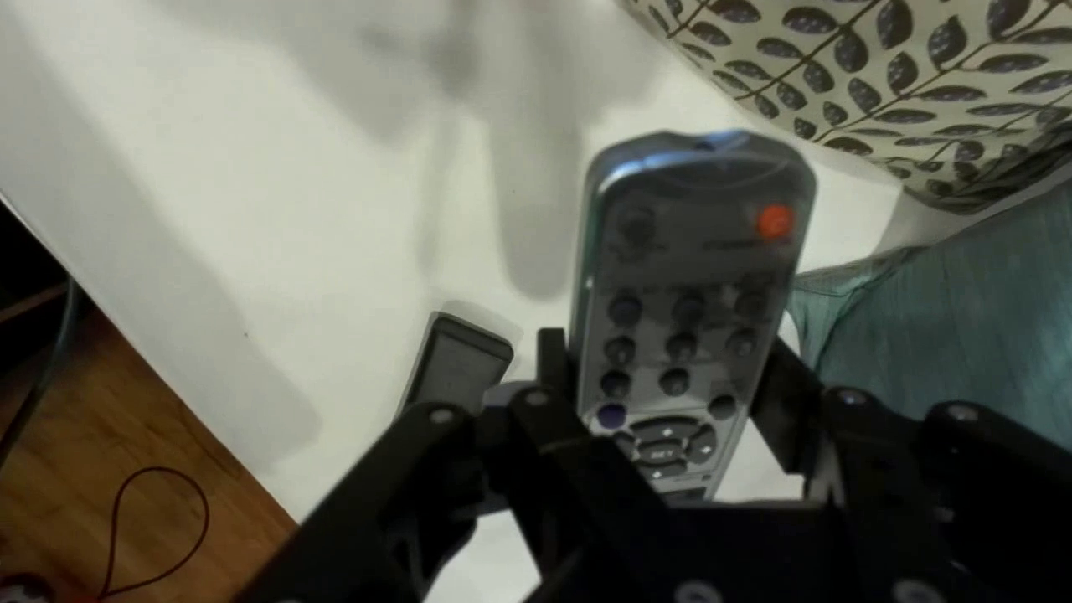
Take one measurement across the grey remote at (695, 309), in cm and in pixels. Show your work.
Actual size ≈ 4.8 cm
Edges: (577, 280), (776, 330)
Size in the image = √((776 − 577)² + (330 − 280)²) = 205 px
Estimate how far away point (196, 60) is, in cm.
33.9
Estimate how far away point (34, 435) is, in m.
1.153
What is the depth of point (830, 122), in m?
0.280
